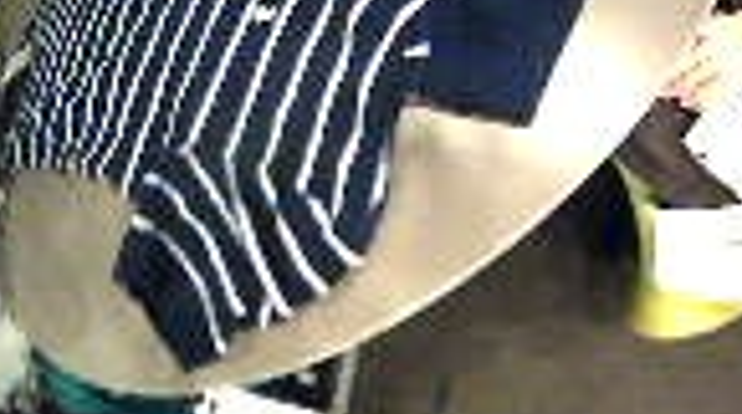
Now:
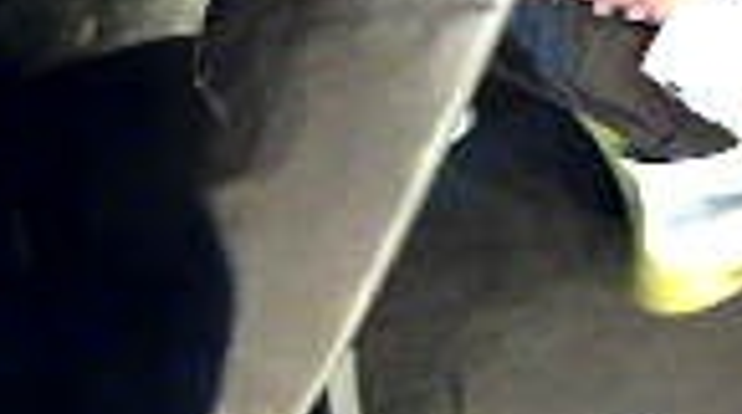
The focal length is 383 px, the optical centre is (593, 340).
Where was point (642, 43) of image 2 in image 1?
[686, 124]
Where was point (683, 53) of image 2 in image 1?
[710, 135]
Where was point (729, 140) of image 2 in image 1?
[731, 198]
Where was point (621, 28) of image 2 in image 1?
[675, 111]
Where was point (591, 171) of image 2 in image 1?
[603, 223]
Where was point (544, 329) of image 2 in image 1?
[535, 351]
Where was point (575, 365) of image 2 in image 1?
[555, 390]
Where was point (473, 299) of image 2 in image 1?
[479, 309]
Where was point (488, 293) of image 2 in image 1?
[494, 308]
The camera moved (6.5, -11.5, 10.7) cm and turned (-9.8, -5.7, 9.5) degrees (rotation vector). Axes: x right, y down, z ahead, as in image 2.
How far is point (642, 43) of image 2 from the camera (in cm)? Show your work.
Match in image 1: (686, 124)
Lens distortion: too large to triangulate
Depth: about 25.2 cm
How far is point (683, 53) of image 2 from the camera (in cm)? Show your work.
Match in image 1: (710, 135)
Lens distortion: too large to triangulate
Depth: about 23.0 cm
